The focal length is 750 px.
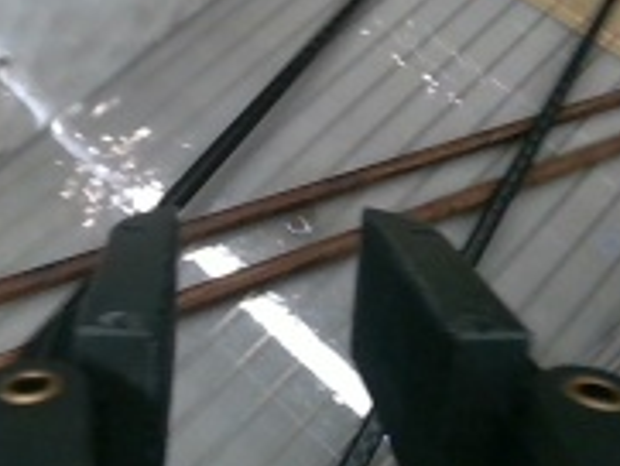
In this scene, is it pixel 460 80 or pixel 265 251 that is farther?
pixel 460 80

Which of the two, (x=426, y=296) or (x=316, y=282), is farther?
(x=316, y=282)

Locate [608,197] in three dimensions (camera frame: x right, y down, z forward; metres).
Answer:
(0.079, -0.010, 0.215)

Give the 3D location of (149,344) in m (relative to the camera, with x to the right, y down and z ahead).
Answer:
(-0.016, 0.011, 0.072)

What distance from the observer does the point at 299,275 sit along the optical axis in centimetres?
19.6

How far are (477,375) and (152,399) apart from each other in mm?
31

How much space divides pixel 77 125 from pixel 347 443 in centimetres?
11.6

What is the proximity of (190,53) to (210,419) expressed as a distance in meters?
0.11

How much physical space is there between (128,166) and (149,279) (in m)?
0.13

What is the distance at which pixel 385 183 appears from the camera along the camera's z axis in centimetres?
21.1

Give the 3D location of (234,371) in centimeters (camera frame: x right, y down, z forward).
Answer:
(-1.9, 3.4, 18.3)

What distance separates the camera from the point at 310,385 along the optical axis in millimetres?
184

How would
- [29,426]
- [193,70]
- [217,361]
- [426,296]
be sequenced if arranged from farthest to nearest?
[193,70] → [217,361] → [426,296] → [29,426]

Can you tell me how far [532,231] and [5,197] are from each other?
144 mm

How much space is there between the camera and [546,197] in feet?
0.70

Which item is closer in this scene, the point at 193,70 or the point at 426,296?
the point at 426,296

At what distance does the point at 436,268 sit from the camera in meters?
0.09

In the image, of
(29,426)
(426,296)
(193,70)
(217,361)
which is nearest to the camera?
(29,426)

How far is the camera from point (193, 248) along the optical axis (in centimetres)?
19.6

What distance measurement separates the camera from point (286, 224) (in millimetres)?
202

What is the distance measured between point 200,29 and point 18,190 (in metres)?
0.08

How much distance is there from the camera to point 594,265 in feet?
0.67

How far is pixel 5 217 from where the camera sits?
197mm
